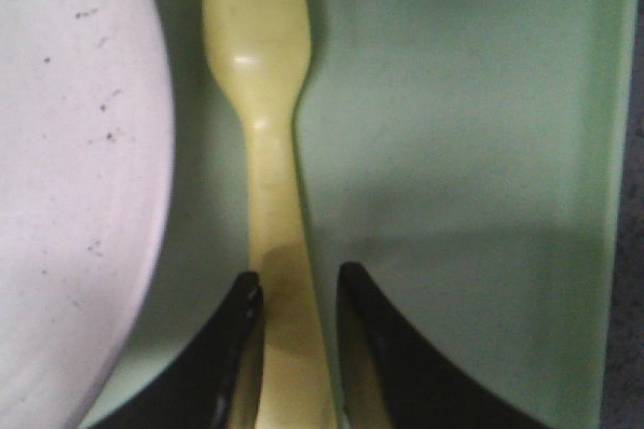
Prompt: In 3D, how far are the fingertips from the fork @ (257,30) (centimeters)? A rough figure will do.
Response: 7 cm.

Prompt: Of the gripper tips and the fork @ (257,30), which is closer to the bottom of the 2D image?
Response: The gripper tips.

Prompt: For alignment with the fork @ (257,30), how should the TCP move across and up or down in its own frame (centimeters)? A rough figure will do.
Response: 1 cm left, 6 cm up.

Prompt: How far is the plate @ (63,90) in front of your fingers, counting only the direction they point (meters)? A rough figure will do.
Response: 0.03 m.

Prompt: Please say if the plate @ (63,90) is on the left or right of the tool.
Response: Left.

